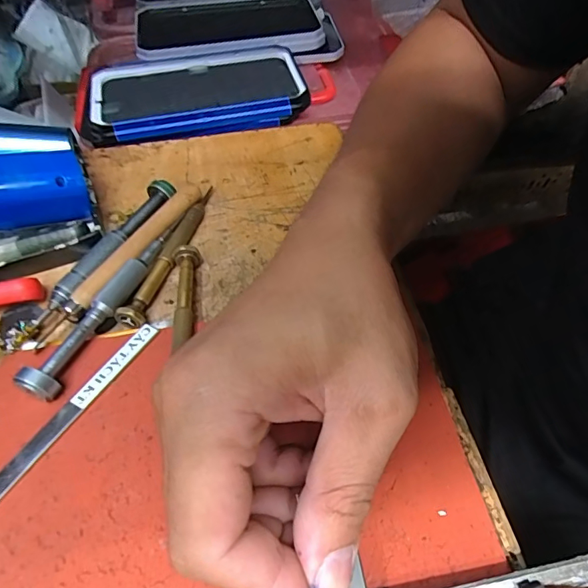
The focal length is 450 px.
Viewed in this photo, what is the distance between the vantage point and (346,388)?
0.445 ft

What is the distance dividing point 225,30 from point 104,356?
414mm

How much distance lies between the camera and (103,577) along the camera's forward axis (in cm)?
16.2

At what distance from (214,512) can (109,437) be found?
99 millimetres

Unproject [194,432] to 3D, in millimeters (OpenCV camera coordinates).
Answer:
(-26, 37, 118)

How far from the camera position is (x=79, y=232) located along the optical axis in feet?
0.86

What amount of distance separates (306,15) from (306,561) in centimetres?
52.7

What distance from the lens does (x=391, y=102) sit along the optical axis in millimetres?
255

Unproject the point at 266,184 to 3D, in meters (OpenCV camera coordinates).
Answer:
(-0.016, -0.071, 0.307)

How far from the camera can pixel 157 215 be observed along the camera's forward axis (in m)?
0.27

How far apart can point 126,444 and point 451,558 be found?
0.14 m

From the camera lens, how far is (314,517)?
0.434ft

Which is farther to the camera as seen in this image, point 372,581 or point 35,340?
point 35,340

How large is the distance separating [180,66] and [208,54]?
27 millimetres

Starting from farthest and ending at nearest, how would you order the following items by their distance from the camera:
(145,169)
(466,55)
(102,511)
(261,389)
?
1. (145,169)
2. (466,55)
3. (102,511)
4. (261,389)

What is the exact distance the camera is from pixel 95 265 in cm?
25.0

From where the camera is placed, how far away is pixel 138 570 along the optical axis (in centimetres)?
16.3

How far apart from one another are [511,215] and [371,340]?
0.51 metres

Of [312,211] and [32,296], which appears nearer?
[312,211]

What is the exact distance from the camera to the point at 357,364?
135mm

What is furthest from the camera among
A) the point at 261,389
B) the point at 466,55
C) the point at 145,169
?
the point at 145,169

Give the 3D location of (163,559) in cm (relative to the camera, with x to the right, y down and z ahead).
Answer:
(-4.8, 10.0, 16.6)

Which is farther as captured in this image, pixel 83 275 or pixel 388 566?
pixel 83 275
